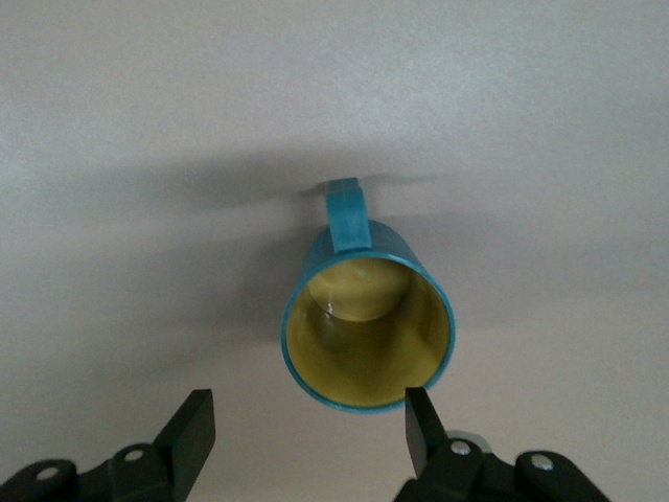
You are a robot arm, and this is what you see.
Operator: Output the position of the handle relative to the camera: x, y, z in cm, axes x right, y down, z forward.
Robot: (0.4, -2.6, 20.7)
Operator: Using a camera-centered coordinate system with x right, y down, z forward, where is the cup, in cm?
Robot: (2.2, 5.1, 27.8)
